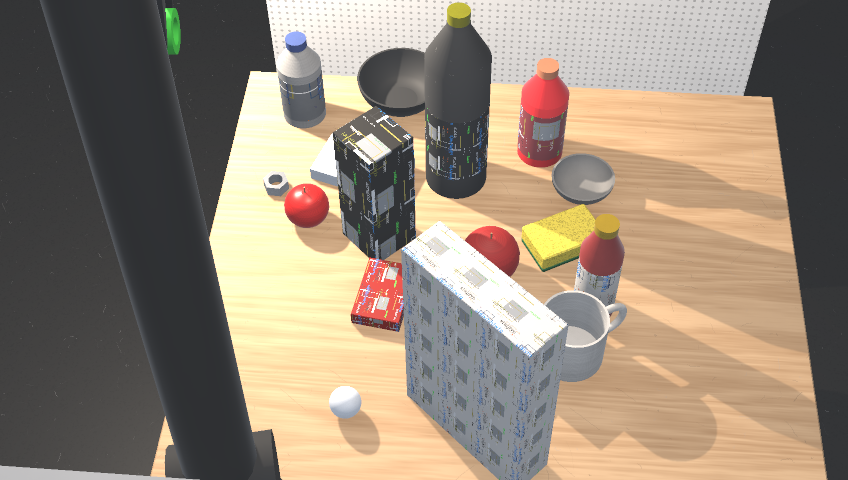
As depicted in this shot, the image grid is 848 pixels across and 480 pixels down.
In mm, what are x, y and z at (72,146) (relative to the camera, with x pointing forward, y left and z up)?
(2836, 848, 226)

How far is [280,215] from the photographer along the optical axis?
1.664 metres

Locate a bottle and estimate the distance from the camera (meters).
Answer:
[601,260], 1.444 meters

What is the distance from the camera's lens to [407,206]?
5.144ft

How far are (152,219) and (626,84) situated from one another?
1.284 meters

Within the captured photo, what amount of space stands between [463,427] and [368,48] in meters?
0.874

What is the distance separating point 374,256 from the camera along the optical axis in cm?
159.5

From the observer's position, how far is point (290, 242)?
1.634 m

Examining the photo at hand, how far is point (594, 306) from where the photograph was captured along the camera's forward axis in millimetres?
1483

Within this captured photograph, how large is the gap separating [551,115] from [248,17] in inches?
65.90

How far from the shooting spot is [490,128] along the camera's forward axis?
1.765 metres

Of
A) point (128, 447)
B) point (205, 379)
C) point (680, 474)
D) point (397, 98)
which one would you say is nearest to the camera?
point (205, 379)

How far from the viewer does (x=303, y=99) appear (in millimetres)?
1722

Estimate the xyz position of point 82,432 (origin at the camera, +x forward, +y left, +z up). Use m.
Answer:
(2.351, 0.683, -0.385)

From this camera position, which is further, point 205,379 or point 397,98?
point 397,98

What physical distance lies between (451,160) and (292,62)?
27.6 cm

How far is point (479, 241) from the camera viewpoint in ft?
5.058

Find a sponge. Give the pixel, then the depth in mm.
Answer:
(558, 237), 1596 mm

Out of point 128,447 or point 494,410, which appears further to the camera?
point 128,447
